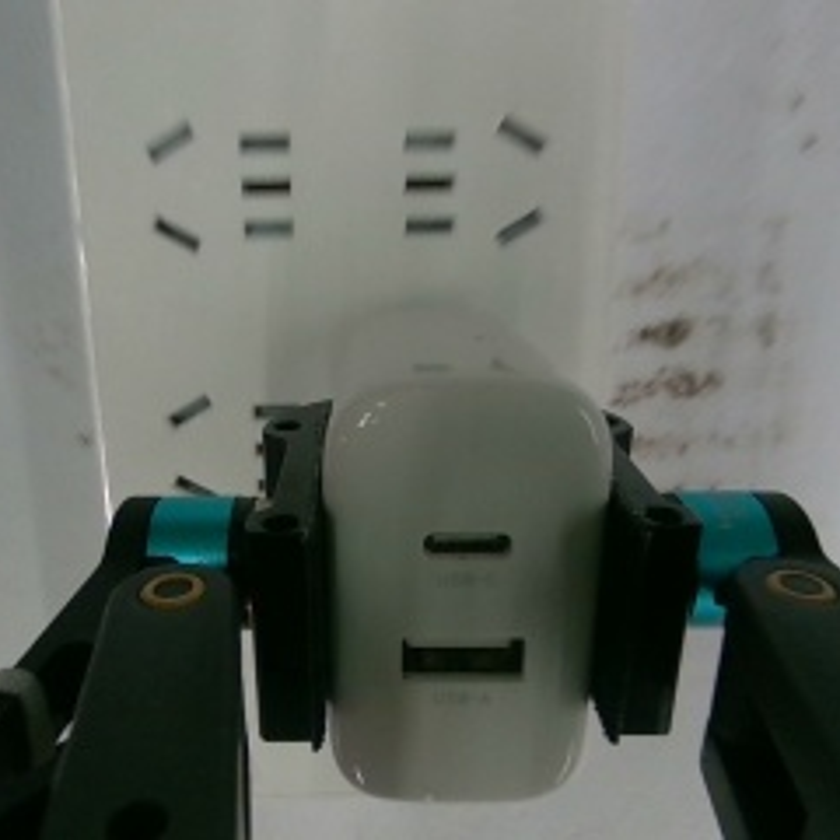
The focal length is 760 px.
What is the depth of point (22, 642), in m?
0.17
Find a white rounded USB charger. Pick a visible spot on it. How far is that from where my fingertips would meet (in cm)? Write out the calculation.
Where the fingertips would meet: at (419, 463), depth ~ 11.2 cm
White rounded USB charger: at (456, 579), depth ~ 8.3 cm
Ahead = object depth - fingertip depth = 8.3 - 11.2 = -2.9 cm
Right of the fingertips ~ 0.2 cm
Down from the fingertips ~ 1.1 cm
Distance = sqrt(ahead**2 + right**2 + down**2) = sqrt((-2.9)**2 + 0.2**2 + 1.1**2) = 3.1 cm
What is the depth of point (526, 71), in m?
0.12
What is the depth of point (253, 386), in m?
0.12
